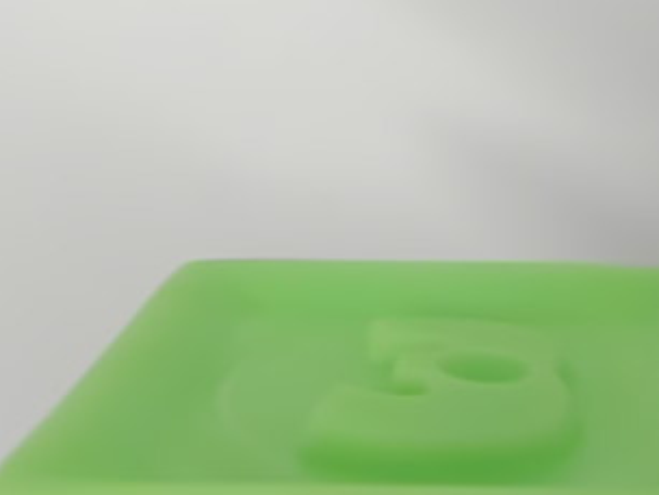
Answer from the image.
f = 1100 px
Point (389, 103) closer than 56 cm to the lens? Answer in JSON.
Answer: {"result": true}
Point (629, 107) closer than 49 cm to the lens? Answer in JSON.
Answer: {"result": true}
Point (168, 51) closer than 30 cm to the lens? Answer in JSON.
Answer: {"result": true}
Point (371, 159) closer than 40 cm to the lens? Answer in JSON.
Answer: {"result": true}
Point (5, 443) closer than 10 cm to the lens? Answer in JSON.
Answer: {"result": false}
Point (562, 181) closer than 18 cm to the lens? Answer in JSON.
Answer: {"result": false}
